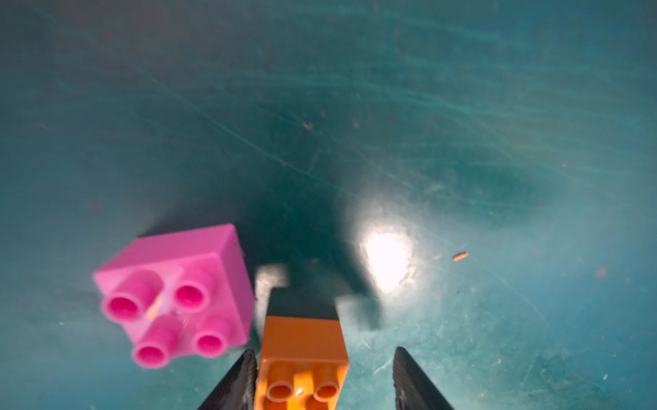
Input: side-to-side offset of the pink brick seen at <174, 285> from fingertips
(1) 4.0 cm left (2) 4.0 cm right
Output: (1) 4.0 cm left
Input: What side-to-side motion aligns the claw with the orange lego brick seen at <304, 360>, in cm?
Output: 0.7 cm left.
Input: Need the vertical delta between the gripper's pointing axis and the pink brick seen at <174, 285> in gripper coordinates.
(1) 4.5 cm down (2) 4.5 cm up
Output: (2) 4.5 cm up
